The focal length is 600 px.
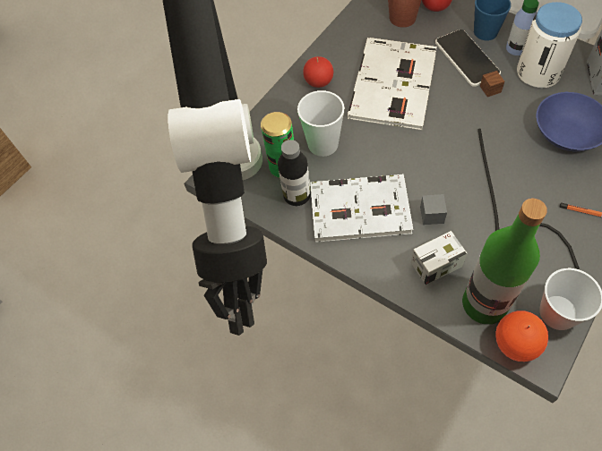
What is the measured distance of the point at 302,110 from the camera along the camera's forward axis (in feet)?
3.571

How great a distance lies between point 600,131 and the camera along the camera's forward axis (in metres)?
1.099

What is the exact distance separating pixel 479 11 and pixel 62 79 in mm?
1749

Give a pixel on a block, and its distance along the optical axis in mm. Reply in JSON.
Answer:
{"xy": [492, 83], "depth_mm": 1161}

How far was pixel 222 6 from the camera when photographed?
2.525m

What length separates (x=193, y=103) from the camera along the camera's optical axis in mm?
655

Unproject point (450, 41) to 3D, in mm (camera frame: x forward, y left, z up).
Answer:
(1258, -320, 394)

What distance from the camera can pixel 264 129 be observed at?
1013 millimetres

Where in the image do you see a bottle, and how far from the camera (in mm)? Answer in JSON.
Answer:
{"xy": [504, 266], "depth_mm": 786}

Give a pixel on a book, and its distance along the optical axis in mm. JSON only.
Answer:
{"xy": [360, 208], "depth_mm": 1059}

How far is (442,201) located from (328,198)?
204mm

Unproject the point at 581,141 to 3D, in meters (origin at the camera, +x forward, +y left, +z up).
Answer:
(1.111, -0.538, 0.161)

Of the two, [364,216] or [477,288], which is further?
[364,216]

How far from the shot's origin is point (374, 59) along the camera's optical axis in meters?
1.241

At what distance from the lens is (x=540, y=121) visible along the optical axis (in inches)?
44.08

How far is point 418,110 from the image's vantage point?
1.166 m

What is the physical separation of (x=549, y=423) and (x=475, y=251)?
86.2cm

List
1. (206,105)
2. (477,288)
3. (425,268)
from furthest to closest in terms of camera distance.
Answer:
(425,268)
(477,288)
(206,105)

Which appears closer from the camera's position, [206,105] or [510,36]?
[206,105]

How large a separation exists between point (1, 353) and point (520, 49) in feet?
5.440

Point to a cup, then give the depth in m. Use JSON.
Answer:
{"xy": [322, 114], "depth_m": 1.127}
